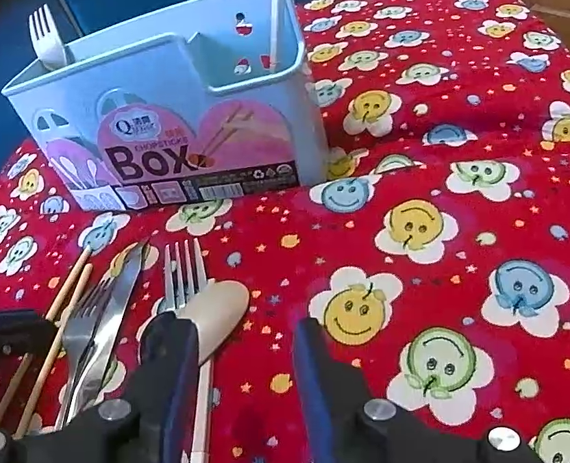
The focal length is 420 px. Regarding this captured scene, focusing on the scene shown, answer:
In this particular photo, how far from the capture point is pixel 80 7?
66.6 cm

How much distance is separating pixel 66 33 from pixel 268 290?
754mm

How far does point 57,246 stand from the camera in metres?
0.27

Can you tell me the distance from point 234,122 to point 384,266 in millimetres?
106

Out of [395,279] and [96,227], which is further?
[96,227]

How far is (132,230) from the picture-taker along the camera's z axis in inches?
10.08

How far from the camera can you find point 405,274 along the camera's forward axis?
0.586 feet

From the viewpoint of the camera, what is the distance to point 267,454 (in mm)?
141

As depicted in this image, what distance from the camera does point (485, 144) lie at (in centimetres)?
23.2

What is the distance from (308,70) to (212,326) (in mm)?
147

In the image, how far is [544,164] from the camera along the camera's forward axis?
193mm

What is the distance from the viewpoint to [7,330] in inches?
7.19

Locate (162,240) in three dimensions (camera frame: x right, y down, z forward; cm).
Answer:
(-7.2, 0.6, 24.0)

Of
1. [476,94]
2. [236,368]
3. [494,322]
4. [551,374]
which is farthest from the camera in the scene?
[476,94]

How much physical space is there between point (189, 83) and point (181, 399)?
16.1 centimetres

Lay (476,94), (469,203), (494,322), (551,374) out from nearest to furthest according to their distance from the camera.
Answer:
(551,374) < (494,322) < (469,203) < (476,94)

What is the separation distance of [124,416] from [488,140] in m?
0.25

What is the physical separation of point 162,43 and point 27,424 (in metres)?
0.21

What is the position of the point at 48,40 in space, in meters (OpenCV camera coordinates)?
(-0.167, -0.138, 0.245)

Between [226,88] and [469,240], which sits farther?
[226,88]

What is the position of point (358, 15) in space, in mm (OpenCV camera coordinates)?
(81, -223, 392)

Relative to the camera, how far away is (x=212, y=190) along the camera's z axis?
0.831 feet
